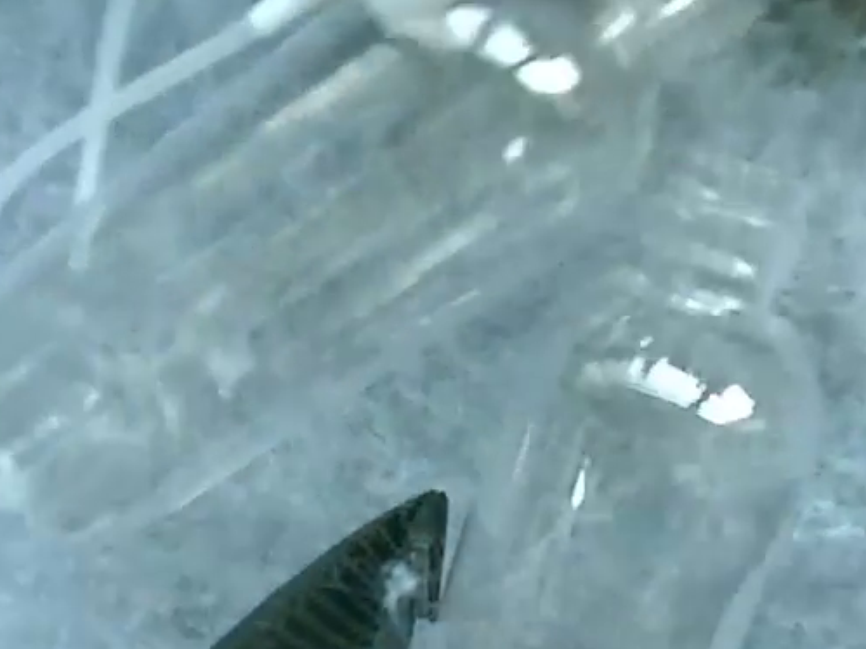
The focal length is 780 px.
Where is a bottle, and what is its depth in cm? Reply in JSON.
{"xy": [646, 505], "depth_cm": 12.8}
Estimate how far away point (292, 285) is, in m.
0.130
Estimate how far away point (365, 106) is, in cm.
12.2
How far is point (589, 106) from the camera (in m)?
0.116
